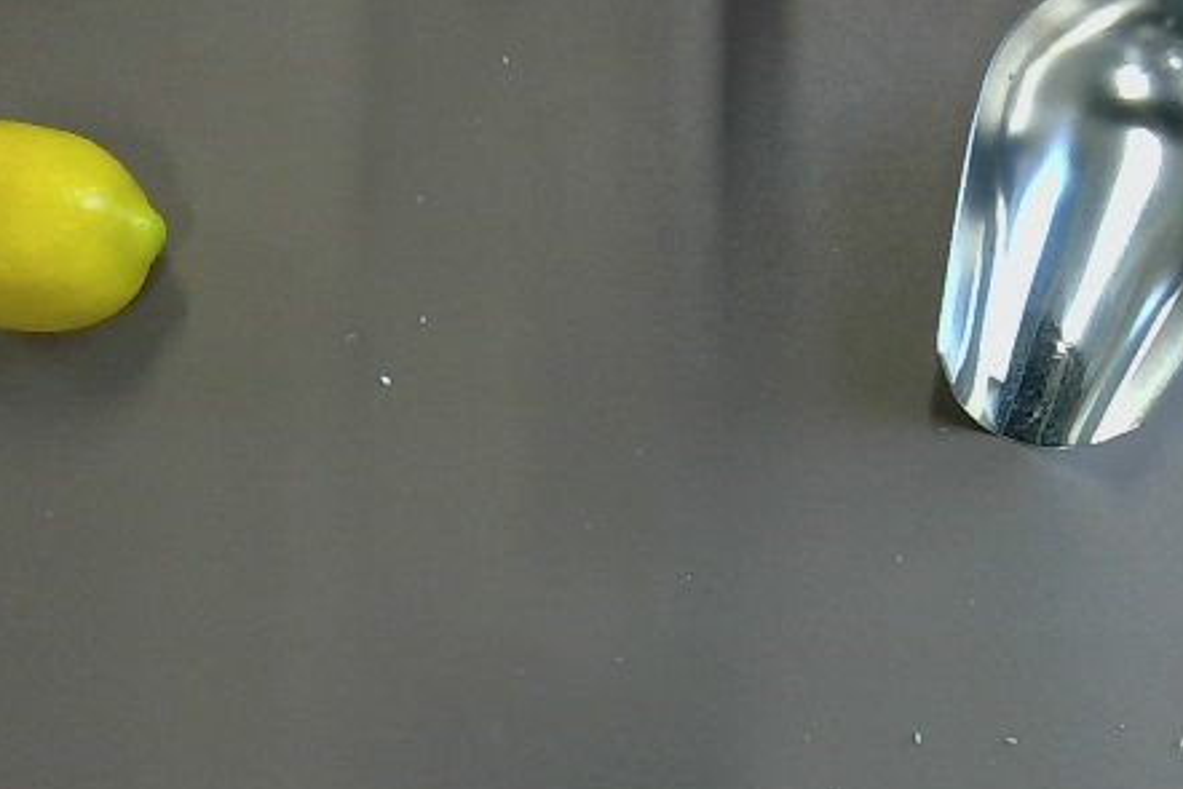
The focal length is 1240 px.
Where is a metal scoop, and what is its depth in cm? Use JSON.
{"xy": [1144, 100], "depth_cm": 38.6}
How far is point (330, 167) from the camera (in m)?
0.420
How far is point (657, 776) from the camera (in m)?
0.381
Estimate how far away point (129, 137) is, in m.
0.425
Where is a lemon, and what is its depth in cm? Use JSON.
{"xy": [30, 231], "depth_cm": 36.1}
